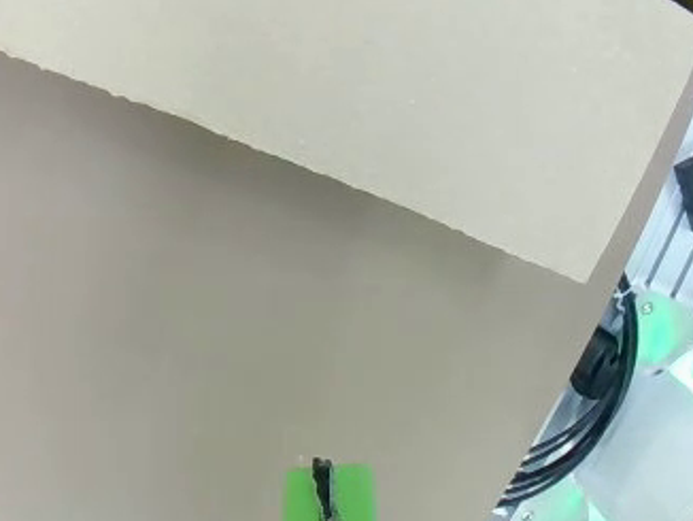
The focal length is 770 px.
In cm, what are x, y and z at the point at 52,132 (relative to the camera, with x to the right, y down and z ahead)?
(-14.7, -6.5, 36.4)

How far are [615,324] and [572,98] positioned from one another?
359 mm

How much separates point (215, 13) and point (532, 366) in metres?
0.286

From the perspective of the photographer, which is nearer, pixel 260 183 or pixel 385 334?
pixel 260 183

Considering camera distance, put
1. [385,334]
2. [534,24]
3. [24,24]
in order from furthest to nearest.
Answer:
1. [385,334]
2. [534,24]
3. [24,24]

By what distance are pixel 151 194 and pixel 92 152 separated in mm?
37

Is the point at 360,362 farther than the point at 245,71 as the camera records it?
Yes

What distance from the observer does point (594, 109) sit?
0.282 metres

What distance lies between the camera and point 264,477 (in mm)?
445

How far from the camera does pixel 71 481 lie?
0.430 meters

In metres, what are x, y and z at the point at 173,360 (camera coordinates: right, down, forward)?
(-0.095, 0.055, 0.413)

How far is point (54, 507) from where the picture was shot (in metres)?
0.434

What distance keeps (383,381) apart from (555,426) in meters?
0.239

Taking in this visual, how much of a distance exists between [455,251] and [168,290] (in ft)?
0.508

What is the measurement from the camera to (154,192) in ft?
1.251

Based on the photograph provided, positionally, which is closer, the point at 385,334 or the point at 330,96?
the point at 330,96

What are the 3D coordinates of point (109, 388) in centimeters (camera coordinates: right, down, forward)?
(-13.2, 7.1, 41.3)

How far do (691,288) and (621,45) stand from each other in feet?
1.306

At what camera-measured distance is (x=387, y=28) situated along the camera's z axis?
0.263 metres

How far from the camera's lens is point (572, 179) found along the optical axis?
29.1 cm

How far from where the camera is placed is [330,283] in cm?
41.0

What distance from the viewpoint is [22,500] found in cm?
43.0

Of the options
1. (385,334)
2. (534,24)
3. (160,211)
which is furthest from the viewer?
(385,334)
